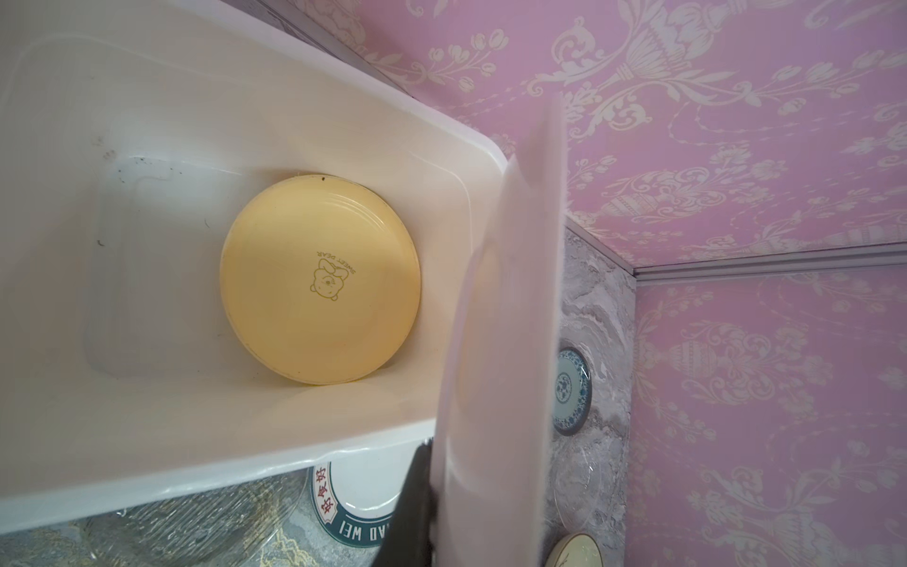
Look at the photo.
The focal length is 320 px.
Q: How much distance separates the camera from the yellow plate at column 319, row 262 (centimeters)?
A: The depth is 33.0 cm.
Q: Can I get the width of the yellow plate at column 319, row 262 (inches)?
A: I'd say 7.6 in.
